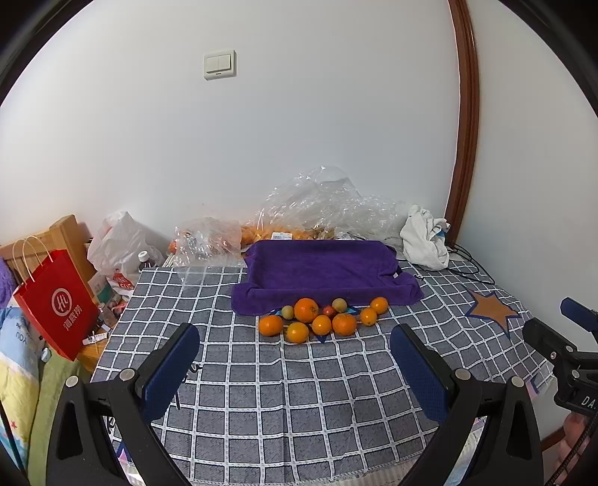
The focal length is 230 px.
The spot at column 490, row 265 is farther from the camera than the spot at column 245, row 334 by 19.8 cm.
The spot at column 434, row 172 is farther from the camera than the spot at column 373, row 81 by 16.5 cm.
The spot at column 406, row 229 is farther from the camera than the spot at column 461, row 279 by 11.0 cm.
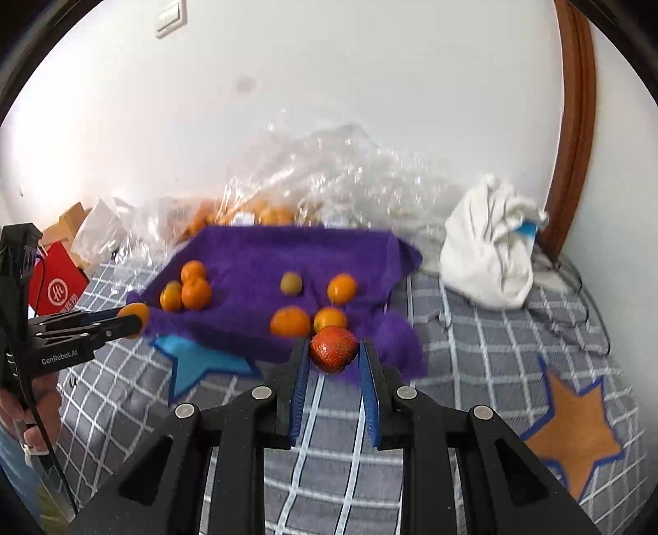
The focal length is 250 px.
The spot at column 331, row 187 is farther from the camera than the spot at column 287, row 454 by 25.6 cm.
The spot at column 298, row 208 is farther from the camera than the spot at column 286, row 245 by 6.0 cm.
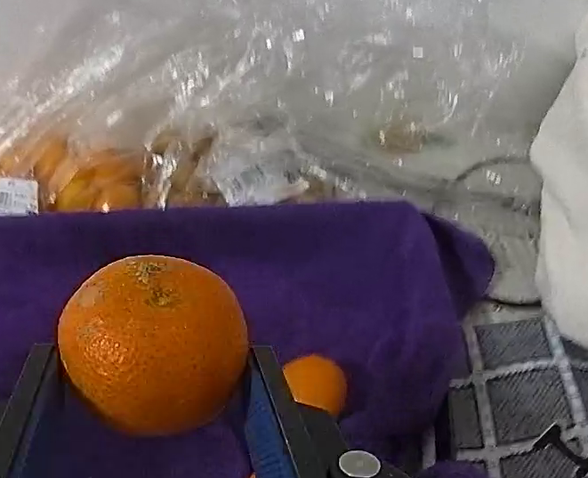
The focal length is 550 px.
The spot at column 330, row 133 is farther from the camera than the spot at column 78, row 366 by 24.5 cm.
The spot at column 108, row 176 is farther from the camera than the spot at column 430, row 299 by 11.7 cm.
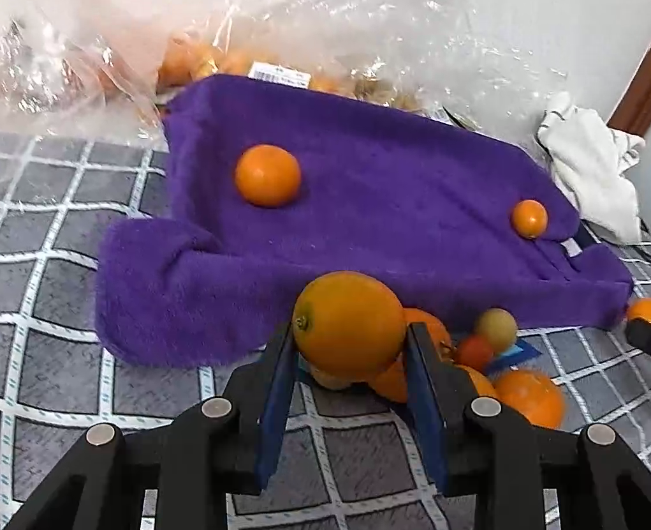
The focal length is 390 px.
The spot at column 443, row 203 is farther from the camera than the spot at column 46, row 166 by 10.9 cm.
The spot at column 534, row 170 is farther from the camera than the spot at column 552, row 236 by 5.1 cm.
